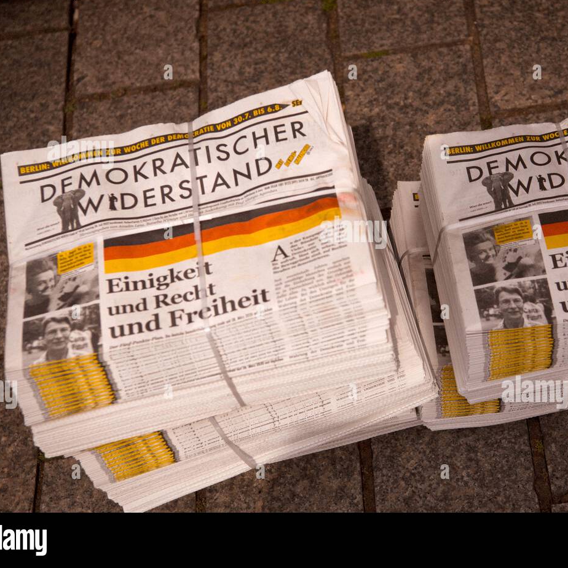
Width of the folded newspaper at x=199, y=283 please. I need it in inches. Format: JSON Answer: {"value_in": 12}
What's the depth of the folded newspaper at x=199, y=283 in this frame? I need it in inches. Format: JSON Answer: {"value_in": 29}
